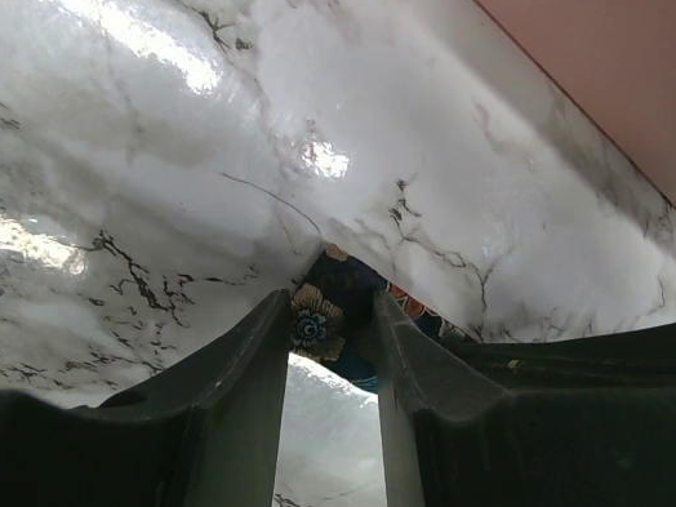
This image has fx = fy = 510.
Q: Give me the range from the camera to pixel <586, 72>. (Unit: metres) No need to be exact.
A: Around 0.16 m.
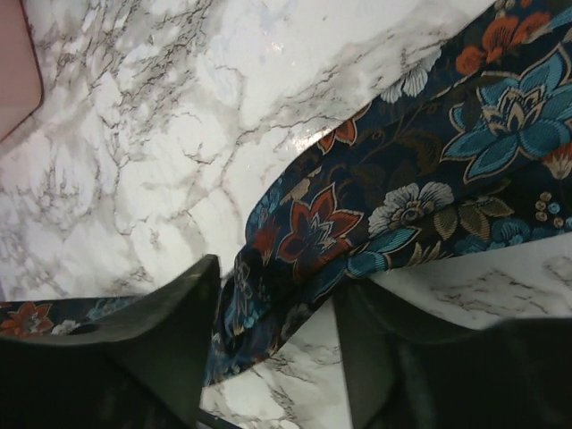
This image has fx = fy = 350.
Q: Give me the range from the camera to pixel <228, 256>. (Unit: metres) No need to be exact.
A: Around 0.22 m.
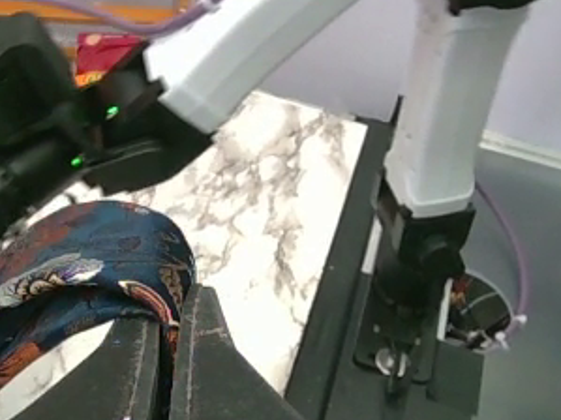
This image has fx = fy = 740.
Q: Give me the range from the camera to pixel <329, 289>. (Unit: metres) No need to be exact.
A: Around 0.73 m.
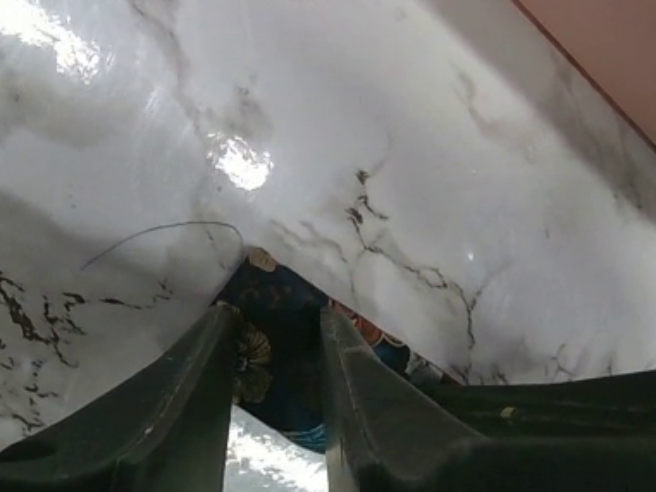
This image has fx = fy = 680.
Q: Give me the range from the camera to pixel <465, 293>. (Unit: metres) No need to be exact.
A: Around 0.19 m.
